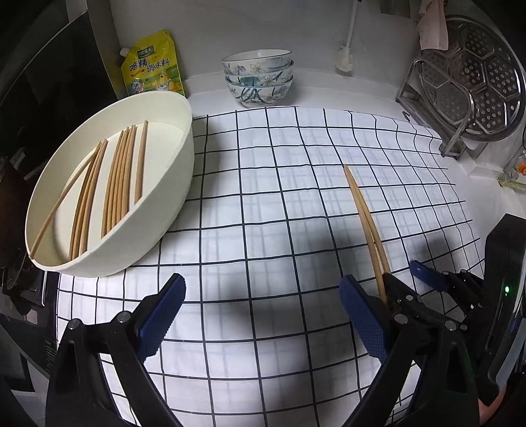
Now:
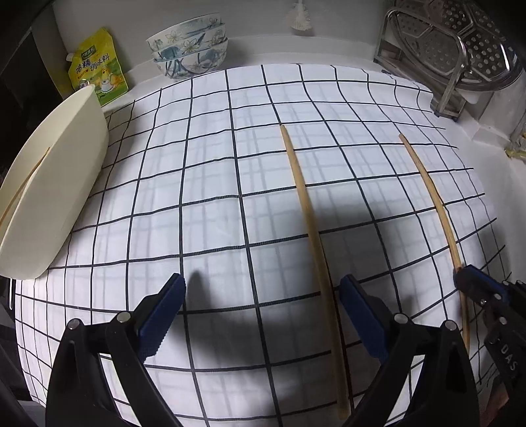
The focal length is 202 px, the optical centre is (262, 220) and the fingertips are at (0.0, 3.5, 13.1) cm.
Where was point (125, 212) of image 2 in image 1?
[233, 220]
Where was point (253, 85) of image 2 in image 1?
[317, 126]
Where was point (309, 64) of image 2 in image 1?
[356, 113]
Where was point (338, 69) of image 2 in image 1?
[376, 119]
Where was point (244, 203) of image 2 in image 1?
[330, 222]
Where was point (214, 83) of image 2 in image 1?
[286, 117]
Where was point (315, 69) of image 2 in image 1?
[361, 118]
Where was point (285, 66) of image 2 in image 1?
[340, 113]
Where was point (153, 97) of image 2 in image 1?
[229, 117]
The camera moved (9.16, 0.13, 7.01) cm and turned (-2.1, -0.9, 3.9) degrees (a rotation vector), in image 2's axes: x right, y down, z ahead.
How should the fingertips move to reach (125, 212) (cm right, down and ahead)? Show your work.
Same point in image 1: (233, 220)
Lens distortion: too large to triangulate
Depth by eye ≈ 14.6 cm
Right of the camera ≈ -11.9 cm
Down from the camera ≈ -0.7 cm
From the fingertips = (right, down, depth) - fingertips = (-11.9, -0.7, 14.6) - (0.0, 3.5, 13.1) = (-11.9, -4.2, 1.5) cm
If I closed now, would that point be between the fingertips? no
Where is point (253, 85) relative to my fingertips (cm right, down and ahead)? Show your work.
Same point in image 1: (317, 126)
Lens distortion: too large to triangulate
Depth by eye ≈ 20.9 cm
Right of the camera ≈ -1.2 cm
Down from the camera ≈ -16.7 cm
From the fingertips = (right, down, depth) - fingertips = (-1.2, -16.7, 20.9) - (0.0, 3.5, 13.1) = (-1.2, -20.2, 7.8) cm
If I closed now, would that point be between the fingertips? no
